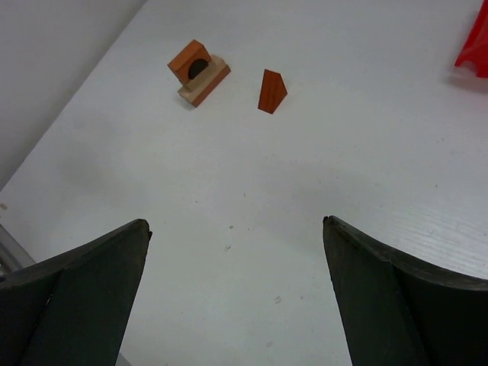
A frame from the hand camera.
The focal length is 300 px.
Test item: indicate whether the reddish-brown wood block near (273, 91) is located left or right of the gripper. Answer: Right.
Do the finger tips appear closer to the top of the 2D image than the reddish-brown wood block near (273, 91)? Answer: No.
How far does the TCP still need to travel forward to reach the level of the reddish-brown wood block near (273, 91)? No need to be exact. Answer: 12 in.
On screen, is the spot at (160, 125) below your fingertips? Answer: No.
